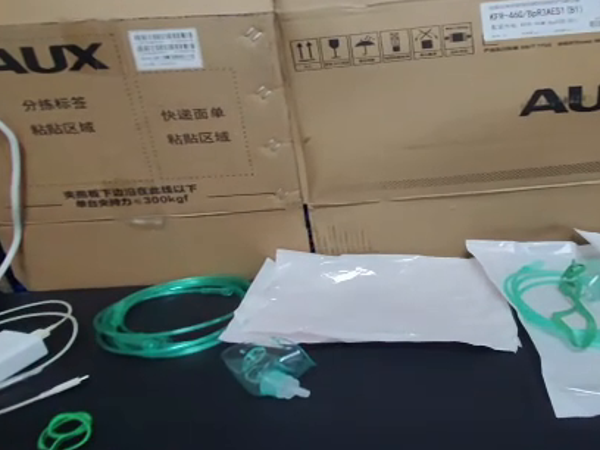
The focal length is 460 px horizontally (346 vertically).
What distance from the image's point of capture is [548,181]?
46.5cm

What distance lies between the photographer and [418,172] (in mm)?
478

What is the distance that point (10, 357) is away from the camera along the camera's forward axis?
0.455 meters

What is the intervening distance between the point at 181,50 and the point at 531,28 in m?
0.342

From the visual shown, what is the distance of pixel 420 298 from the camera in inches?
17.65

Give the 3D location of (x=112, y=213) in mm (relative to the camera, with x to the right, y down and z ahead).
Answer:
(-206, -21, 562)

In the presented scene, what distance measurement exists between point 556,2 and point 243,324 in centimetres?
49.3

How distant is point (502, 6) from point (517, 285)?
1.180ft

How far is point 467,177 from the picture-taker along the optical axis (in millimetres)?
474

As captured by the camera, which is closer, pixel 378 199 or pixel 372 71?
pixel 372 71

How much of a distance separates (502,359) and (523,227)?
21.3 cm

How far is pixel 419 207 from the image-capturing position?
501 millimetres

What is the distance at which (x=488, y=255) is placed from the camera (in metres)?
0.490

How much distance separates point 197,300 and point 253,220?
0.128 metres

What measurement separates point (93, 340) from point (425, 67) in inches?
18.21

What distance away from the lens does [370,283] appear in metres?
0.489

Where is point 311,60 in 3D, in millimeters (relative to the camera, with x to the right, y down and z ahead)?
(12, -220, 447)

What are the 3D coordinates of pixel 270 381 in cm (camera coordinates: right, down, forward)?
(-1.7, 14.8, 36.7)

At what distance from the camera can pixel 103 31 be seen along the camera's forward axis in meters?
0.452
